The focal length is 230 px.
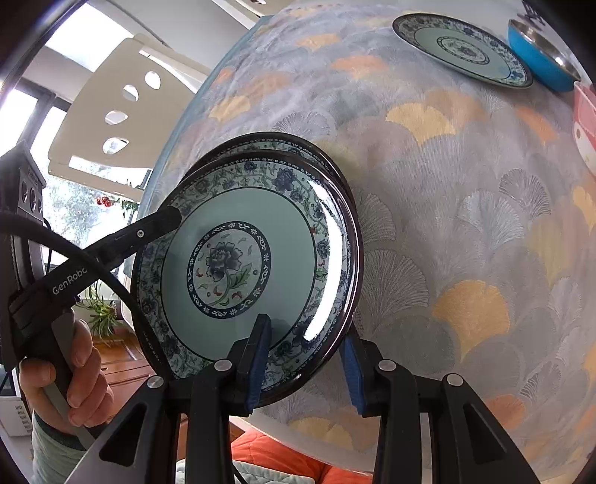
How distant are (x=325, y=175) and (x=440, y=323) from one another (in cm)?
11.6

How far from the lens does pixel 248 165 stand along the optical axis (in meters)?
0.158

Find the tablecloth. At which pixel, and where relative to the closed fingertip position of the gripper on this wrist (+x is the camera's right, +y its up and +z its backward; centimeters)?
[465,223], offset (10.9, 6.3, 0.8)

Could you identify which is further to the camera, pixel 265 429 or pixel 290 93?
pixel 290 93

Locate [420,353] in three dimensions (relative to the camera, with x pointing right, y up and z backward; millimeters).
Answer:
(76, -57, -123)

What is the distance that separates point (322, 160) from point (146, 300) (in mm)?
167

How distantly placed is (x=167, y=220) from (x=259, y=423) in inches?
7.13

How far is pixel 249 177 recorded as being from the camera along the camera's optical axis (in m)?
0.158

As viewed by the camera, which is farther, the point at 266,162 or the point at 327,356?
the point at 266,162

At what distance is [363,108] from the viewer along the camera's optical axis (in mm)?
152

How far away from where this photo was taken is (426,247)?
0.424 ft

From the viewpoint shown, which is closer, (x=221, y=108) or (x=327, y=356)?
(x=327, y=356)

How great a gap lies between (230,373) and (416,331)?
0.111m

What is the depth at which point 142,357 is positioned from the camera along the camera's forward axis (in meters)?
1.125

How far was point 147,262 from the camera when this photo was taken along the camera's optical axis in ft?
0.519

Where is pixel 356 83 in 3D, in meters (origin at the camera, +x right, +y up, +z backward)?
(0.052, 0.164, -0.157)

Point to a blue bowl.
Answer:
(540,60)

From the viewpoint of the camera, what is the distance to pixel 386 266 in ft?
0.448

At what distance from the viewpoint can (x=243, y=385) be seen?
7.2 cm
